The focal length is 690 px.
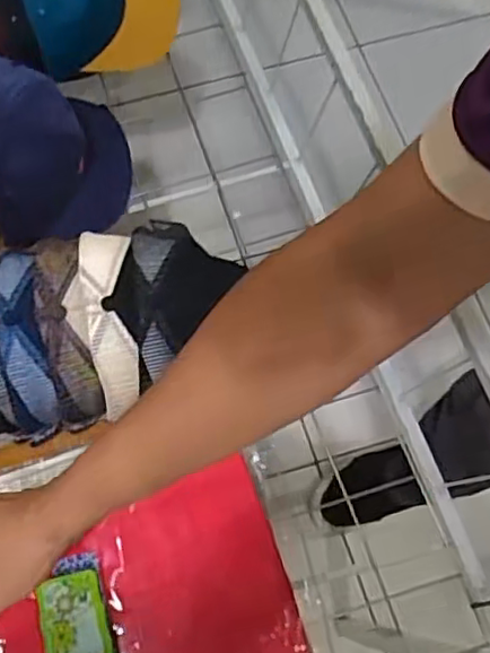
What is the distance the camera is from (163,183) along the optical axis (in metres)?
1.352

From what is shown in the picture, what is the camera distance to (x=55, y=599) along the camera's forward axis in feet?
1.758

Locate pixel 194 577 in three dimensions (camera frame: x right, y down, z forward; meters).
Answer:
(-0.049, 0.217, 0.611)

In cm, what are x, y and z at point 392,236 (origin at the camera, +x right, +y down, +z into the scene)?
(6.5, -4.3, 34.1)

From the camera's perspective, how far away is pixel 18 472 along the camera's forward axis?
2.053 ft

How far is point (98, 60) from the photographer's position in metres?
0.827

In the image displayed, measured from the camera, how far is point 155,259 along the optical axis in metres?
0.634

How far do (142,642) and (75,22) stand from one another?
652mm

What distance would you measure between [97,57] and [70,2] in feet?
0.272

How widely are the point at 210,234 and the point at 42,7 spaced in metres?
0.677

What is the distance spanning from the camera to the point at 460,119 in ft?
1.008

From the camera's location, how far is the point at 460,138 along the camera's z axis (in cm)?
30.4

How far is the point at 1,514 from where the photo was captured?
0.443 m

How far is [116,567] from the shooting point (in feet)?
1.937

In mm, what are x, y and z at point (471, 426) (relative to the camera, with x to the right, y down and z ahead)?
(265, 119, 917)

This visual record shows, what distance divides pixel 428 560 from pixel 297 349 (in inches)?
34.30

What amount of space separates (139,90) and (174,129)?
4.20 inches
